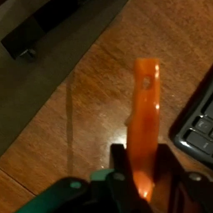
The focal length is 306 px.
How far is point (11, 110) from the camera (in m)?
1.14
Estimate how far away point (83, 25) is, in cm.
106.7
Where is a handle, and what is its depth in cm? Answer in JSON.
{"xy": [144, 106], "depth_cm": 14.8}
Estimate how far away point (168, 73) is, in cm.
36.9
